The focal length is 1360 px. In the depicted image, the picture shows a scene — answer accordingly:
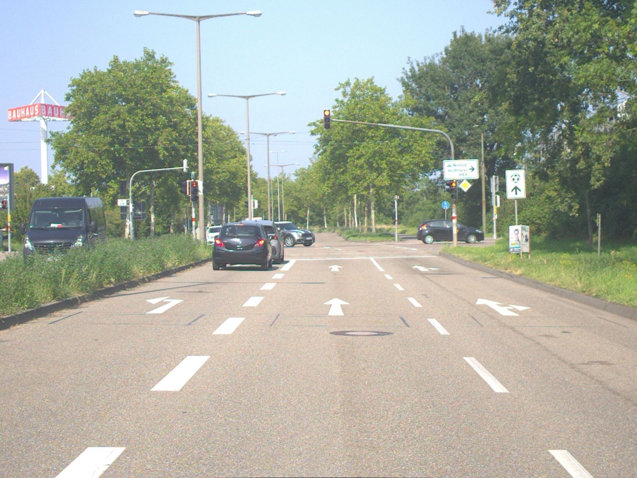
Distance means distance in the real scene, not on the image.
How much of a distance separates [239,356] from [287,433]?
5.51 m

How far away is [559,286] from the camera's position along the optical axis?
29161 millimetres

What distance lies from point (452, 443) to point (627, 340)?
8.44 metres

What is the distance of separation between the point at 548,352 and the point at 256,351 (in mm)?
3369

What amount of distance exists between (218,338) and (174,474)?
30.3 feet

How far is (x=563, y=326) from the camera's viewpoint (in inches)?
775

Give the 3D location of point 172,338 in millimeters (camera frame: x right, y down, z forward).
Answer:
(-1842, 1253, 17252)

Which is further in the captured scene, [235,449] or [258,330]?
[258,330]

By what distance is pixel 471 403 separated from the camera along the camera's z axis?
1144cm

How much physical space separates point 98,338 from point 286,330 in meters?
2.77

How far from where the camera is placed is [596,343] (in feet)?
55.3

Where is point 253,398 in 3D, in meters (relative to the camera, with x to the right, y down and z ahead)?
(-0.56, 1.35, 11.63)

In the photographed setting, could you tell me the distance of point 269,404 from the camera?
441 inches

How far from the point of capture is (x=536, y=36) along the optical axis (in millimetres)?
39692

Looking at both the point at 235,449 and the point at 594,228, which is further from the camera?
the point at 594,228

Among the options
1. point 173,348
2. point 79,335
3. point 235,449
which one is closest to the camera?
point 235,449

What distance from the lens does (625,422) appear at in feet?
34.9

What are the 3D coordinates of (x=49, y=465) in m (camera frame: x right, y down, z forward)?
(-1.66, 1.39, 8.43)

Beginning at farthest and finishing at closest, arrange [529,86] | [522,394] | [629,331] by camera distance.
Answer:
[529,86] > [629,331] > [522,394]

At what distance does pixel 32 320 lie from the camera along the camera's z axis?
19.5m

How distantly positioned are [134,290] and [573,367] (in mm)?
15478

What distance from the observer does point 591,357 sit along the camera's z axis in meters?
15.2
